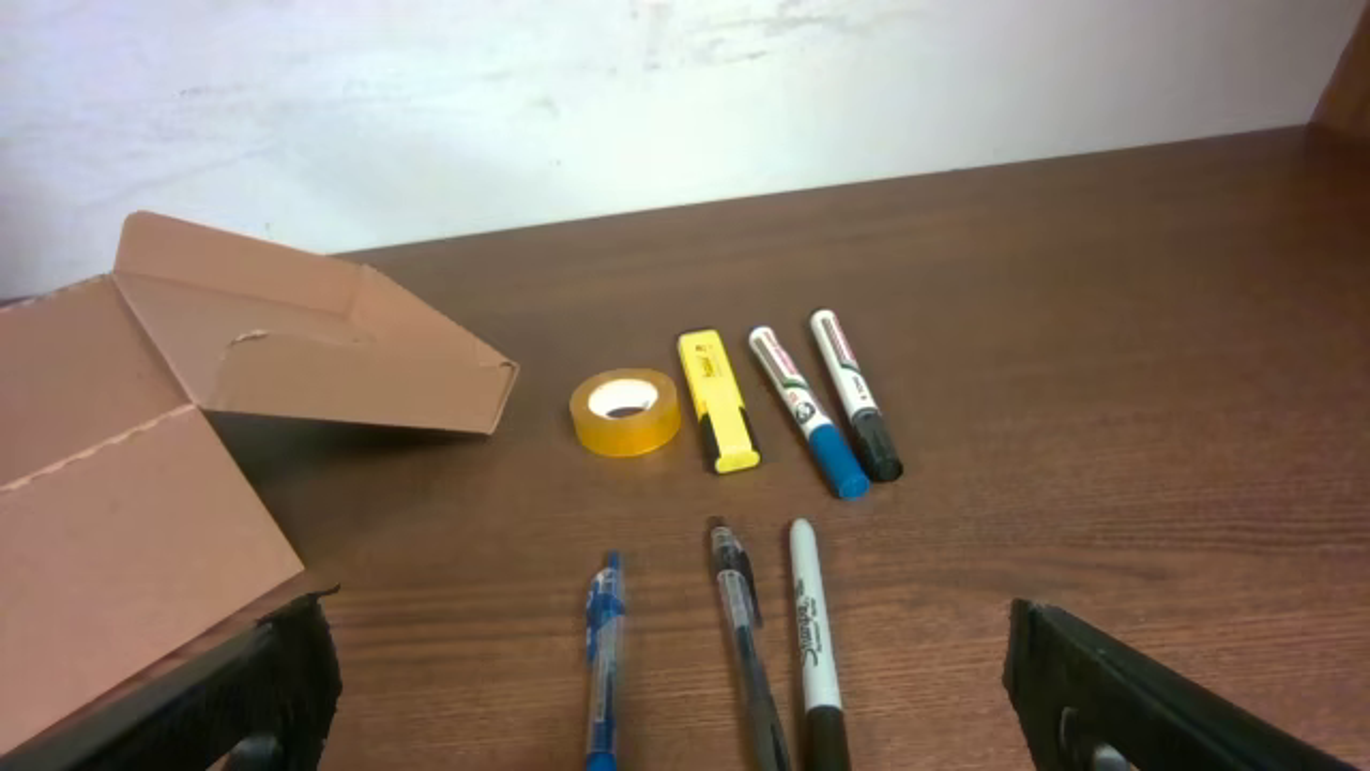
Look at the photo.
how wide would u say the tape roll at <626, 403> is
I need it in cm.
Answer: 5.7 cm.
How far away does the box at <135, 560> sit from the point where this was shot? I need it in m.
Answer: 0.264 m.
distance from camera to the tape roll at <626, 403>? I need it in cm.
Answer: 37.6 cm.
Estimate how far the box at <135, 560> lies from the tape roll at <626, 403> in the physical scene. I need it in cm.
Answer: 22.0 cm.
